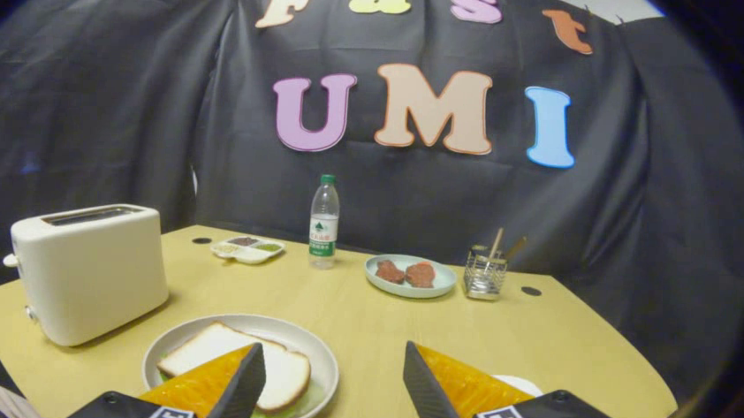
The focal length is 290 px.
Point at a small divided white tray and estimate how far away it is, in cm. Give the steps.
Location: (247, 249)
Opposite edges: (210, 250), (284, 250)
Apparent span = 284 - 210 = 74 px
True span ≈ 19.0 cm
Depth = focal length * true span / apparent span = 290 * 19.0 / 74 = 74.5 cm
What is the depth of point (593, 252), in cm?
71.8
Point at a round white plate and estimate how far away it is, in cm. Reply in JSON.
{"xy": [324, 361], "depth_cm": 29.8}
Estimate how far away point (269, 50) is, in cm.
92.9
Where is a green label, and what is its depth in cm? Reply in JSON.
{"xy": [323, 222], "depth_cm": 64.7}
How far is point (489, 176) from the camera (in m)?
0.83
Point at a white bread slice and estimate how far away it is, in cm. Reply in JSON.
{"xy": [280, 368], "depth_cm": 25.1}
